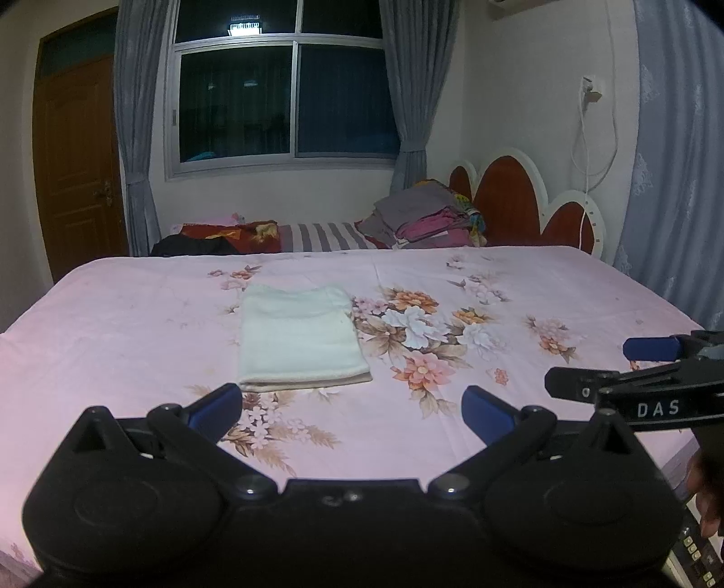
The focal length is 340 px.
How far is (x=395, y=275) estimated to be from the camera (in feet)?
2.60

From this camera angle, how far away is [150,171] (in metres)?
1.80

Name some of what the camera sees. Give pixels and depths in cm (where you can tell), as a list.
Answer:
- folded cream-white garment (301,337): 48.9 cm
- wooden door (77,163)
- pink flowered bed sheet (136,335): 50.1 cm

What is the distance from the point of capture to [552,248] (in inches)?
41.80

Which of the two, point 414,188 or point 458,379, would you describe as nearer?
point 458,379

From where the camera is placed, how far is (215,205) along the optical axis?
2.04m

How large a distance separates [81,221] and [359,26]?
2.37 m

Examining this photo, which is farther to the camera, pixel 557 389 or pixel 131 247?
pixel 131 247

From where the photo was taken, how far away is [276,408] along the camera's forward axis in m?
0.39

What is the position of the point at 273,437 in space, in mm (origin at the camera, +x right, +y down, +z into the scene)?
(-92, 146, 352)

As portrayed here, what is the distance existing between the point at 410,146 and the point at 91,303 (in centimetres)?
208.3

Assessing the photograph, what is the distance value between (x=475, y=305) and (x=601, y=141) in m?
1.11

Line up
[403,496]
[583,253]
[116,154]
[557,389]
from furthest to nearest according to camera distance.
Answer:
[116,154]
[583,253]
[557,389]
[403,496]

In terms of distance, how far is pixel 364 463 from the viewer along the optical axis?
0.33 m

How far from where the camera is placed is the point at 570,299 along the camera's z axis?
719 millimetres

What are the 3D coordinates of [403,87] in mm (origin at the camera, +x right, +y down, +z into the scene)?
(319, -1452, 1865)

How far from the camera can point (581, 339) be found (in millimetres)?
560

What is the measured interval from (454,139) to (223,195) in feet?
5.44
